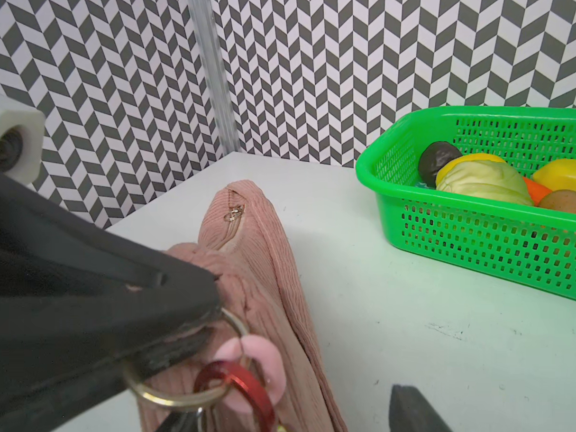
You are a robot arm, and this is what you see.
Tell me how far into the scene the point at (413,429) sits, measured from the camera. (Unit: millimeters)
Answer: ~76 mm.
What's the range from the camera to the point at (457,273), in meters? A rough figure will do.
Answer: ~0.34 m.
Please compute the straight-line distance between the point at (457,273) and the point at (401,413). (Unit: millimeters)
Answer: ~300 mm.
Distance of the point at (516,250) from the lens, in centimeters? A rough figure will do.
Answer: ~30 cm.
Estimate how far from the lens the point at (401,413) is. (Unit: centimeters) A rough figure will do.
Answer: ~8 cm.
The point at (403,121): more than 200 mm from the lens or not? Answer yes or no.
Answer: Yes.
